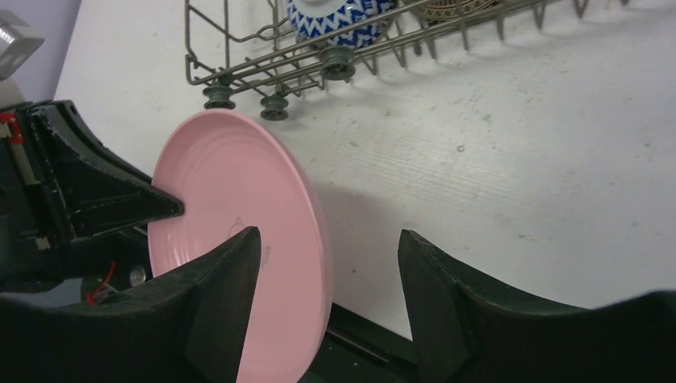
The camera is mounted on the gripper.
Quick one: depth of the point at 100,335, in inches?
approx. 1.9 in
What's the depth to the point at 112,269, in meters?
approx. 0.479 m
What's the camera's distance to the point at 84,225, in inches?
approx. 10.4 in
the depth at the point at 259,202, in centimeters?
approx. 24.3 cm
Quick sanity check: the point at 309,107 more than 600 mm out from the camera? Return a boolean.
false
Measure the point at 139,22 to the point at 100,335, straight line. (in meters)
approx. 0.624 m
